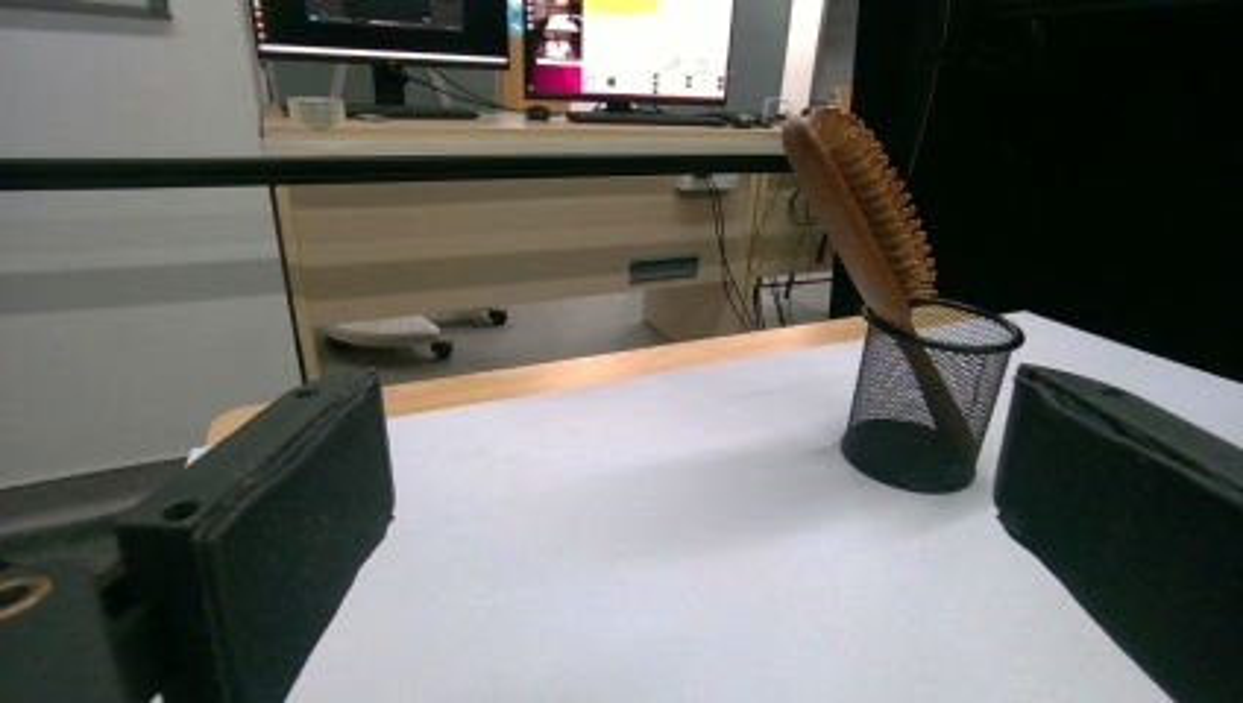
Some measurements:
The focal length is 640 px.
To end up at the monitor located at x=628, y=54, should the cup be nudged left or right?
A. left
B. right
A.
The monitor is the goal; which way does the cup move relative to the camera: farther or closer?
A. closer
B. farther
B.
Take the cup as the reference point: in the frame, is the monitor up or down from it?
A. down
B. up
B.
